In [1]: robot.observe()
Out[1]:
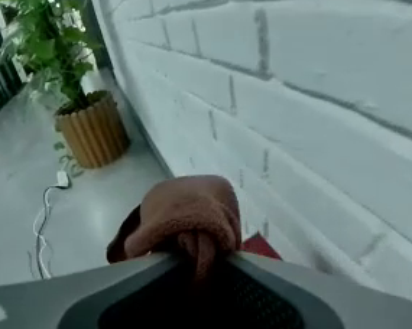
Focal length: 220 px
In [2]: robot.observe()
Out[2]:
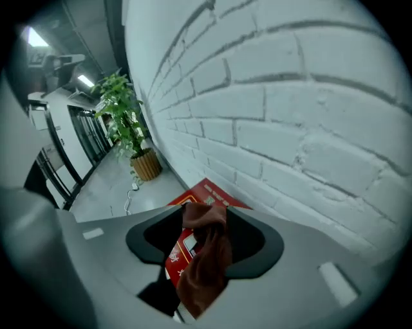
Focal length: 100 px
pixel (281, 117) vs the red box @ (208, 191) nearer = pixel (281, 117)
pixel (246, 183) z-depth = 22.4 cm
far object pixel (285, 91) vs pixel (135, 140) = pixel (135, 140)
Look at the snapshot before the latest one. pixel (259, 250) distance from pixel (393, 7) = 15.4 cm
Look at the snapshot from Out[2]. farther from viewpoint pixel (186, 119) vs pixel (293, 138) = pixel (186, 119)
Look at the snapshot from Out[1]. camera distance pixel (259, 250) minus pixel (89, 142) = -101.5 cm
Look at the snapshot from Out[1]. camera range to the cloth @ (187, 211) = 10.3 cm
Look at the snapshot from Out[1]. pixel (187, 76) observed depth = 30.9 cm
